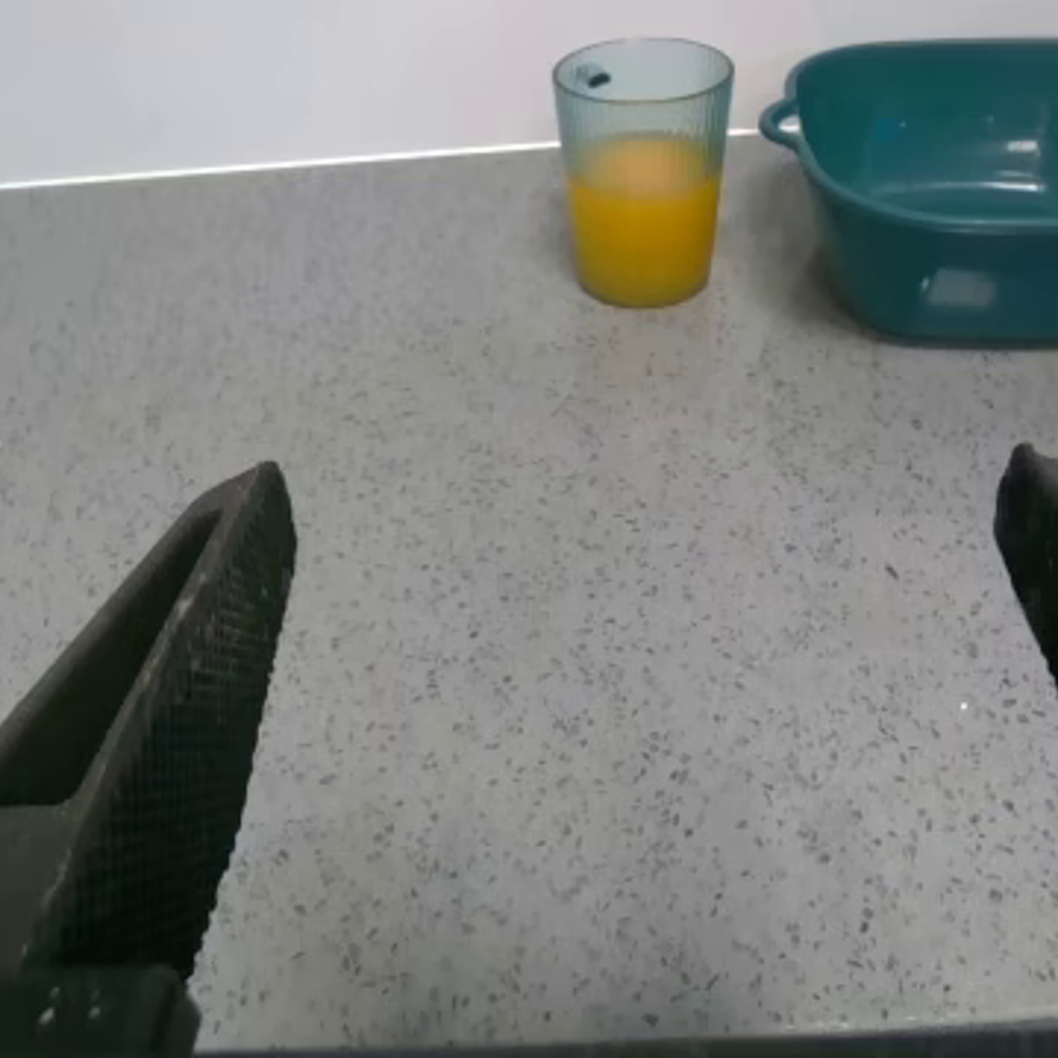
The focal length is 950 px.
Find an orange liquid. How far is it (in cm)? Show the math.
Pixel: (642, 189)
Edges: (574, 221), (715, 221)
Size in the image = 715 - 574 = 141 px
True size ≈ 6.9 cm
Depth = focal length · true size / size in the image = 950 · 6.9 / 141 = 46.5 cm
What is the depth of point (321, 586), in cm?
36.2
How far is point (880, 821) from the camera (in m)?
0.28
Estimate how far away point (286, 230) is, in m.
0.58
